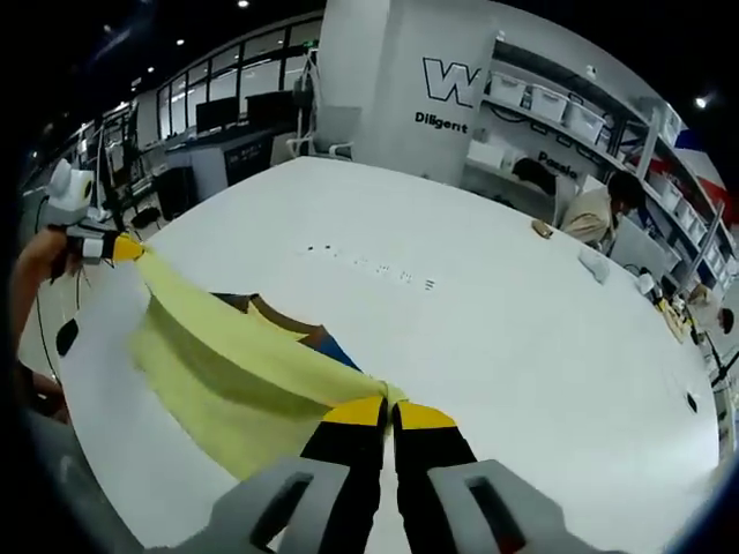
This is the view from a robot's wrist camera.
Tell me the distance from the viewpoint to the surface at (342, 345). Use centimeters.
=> 30.1 centimeters
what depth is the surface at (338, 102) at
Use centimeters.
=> 178.4 centimeters
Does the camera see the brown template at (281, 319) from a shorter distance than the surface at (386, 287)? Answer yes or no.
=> Yes
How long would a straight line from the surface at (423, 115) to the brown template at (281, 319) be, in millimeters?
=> 2428 millimeters
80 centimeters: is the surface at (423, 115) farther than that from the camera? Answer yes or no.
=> Yes
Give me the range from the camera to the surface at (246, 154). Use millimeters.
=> 1685 millimeters
